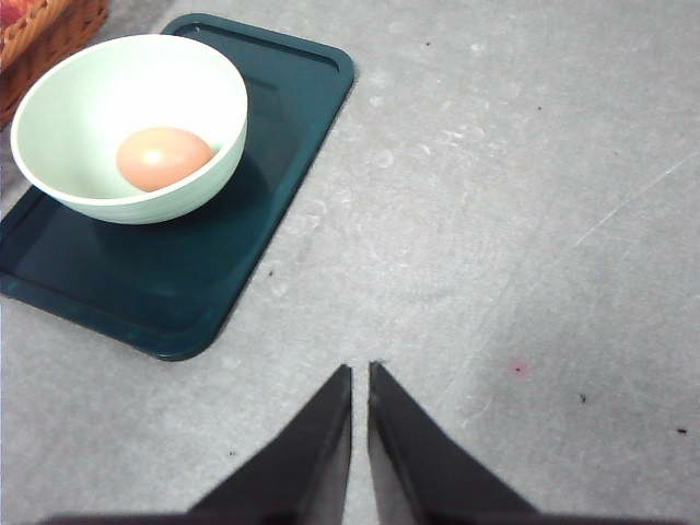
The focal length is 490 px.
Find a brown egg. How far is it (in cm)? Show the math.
Location: (164, 159)
Endpoints: (122, 174), (198, 136)
Size in the image = sqrt((198 - 122)**2 + (174 - 136)**2) = 85 px
Physical size ~ 5.3 cm
Distance from the camera = focal length * physical size / size in the image = 490 * 5.3 / 85 = 30.6 cm
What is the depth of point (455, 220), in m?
0.331
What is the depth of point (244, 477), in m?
0.075
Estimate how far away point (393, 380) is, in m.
0.116
